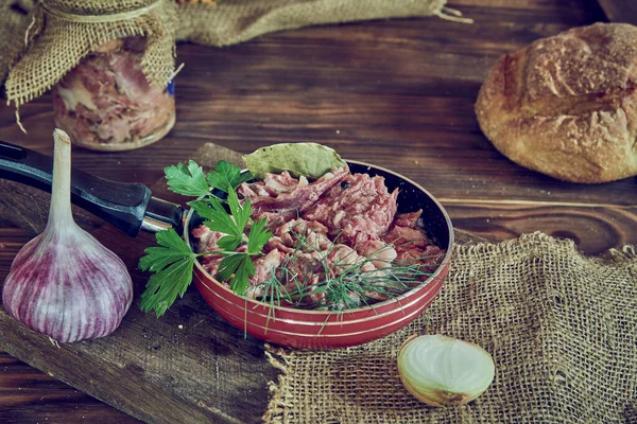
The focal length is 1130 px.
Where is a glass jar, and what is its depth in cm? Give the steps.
Position in the image: (113, 100)
Edges: (52, 91), (174, 109)
Size in pixels = √((174 - 52)² + (109 - 91)²) = 123 px
Physical size ≈ 8.5 cm
Depth = focal length · physical size / size in pixels = 1130 · 8.5 / 123 = 78.1 cm
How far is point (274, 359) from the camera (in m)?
0.596
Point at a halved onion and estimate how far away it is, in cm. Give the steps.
Position in the image: (444, 369)
Edges: (398, 361), (493, 377)
Size in pixels = √((493 - 398)² + (377 - 361)²) = 96 px
Physical size ≈ 4.9 cm
Depth = focal length · physical size / size in pixels = 1130 · 4.9 / 96 = 57.7 cm
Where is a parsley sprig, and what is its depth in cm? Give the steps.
Position in the image: (217, 219)
Edges: (157, 316), (240, 169)
Size in pixels = √((240 - 157)² + (316 - 169)²) = 169 px
Physical size ≈ 8.8 cm
Depth = focal length · physical size / size in pixels = 1130 · 8.8 / 169 = 58.8 cm
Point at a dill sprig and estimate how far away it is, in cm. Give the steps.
Position in the image: (338, 279)
Edges: (253, 287), (429, 275)
Size in pixels = √((429 - 253)² + (287 - 275)²) = 176 px
Physical size ≈ 9.1 cm
Depth = focal length · physical size / size in pixels = 1130 · 9.1 / 176 = 58.4 cm
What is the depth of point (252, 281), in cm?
58.2
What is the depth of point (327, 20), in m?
1.035
